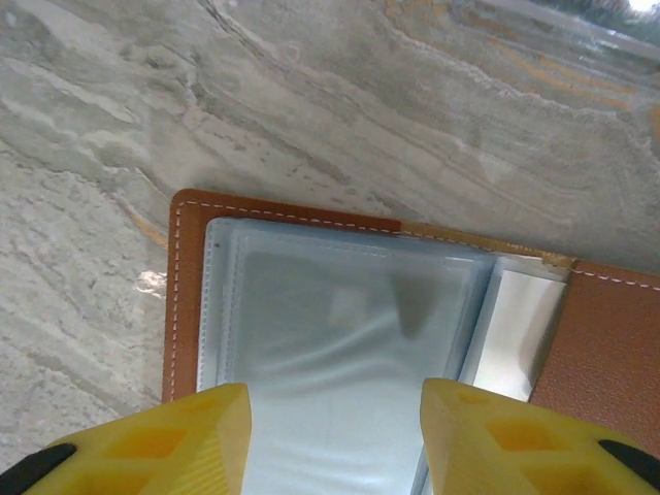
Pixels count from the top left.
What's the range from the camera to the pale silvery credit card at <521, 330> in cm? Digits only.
10.5
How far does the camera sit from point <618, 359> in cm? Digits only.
10.3
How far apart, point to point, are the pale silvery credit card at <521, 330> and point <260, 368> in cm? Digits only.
6.9
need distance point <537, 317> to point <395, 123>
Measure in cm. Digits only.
6.2
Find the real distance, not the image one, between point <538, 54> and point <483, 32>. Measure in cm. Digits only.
1.4
